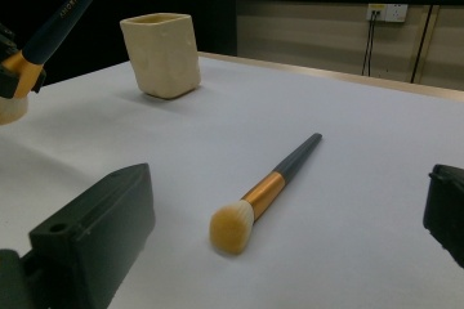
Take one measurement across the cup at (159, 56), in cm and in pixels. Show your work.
Actual span ≈ 9.9 cm
Endpoints: (130, 62), (196, 49)
Apparent span = sqrt((196 - 130)^2 + (62 - 49)^2) = 67 px
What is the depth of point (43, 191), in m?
0.258
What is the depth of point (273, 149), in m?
0.298
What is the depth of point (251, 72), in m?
0.510
